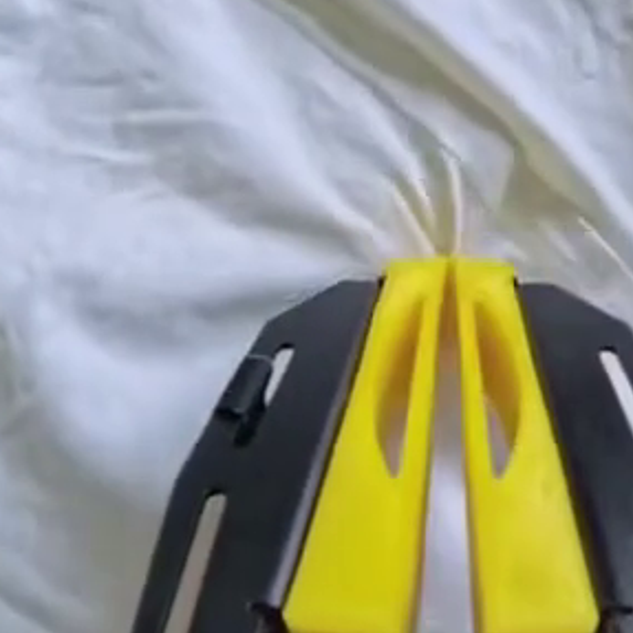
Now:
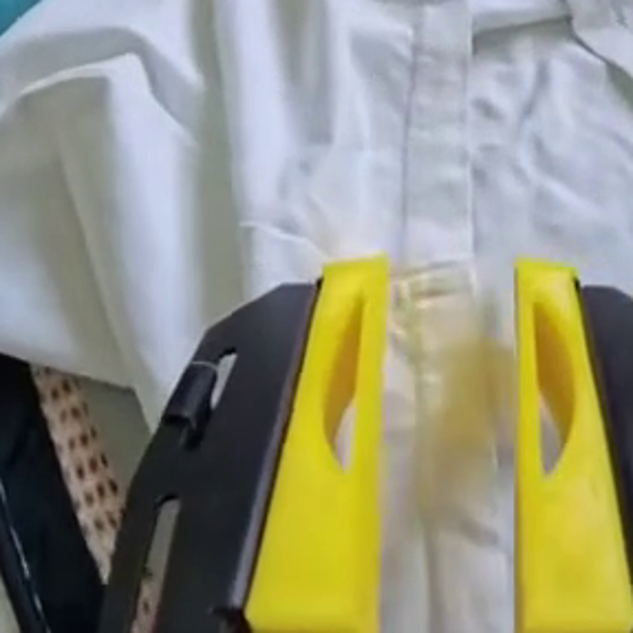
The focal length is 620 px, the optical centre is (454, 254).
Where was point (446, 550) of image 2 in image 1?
out of view
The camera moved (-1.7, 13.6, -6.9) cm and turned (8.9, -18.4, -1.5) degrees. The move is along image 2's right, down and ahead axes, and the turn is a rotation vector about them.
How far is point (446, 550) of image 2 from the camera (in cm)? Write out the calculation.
Same point in image 1: out of view, so can't triangulate
Depth ≈ 16.9 cm
